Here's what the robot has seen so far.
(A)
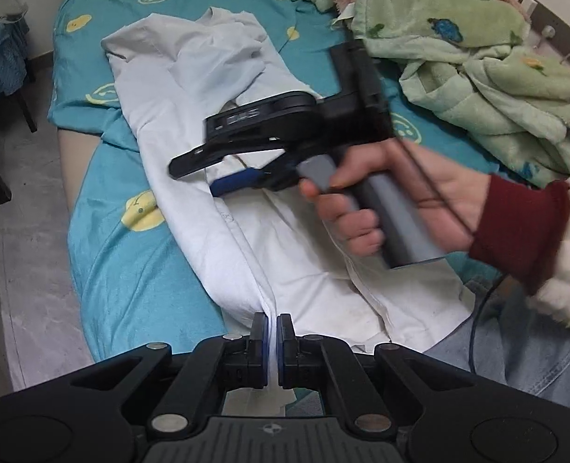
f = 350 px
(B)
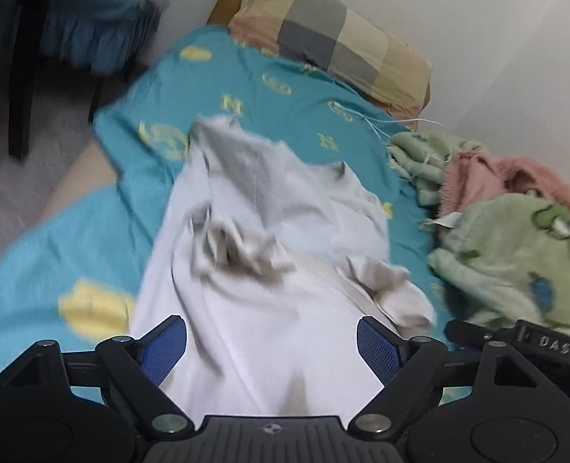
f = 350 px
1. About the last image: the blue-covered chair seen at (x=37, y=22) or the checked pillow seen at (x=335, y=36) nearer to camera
The blue-covered chair
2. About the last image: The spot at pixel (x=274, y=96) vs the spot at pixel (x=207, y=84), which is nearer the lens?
The spot at pixel (x=207, y=84)
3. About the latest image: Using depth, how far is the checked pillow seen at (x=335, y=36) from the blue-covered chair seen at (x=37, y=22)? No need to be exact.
82 cm
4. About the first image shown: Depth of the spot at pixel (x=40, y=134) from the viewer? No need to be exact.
92 cm
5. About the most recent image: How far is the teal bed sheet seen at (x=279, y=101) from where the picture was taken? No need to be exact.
68 cm
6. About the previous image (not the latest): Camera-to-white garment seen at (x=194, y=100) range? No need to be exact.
44 cm
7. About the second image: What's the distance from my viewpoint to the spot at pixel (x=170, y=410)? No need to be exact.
6 cm
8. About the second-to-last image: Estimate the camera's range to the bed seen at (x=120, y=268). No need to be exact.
34 cm
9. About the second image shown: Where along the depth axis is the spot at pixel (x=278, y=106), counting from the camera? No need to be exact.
66 cm
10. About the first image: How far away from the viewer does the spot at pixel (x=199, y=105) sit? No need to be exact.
44 cm
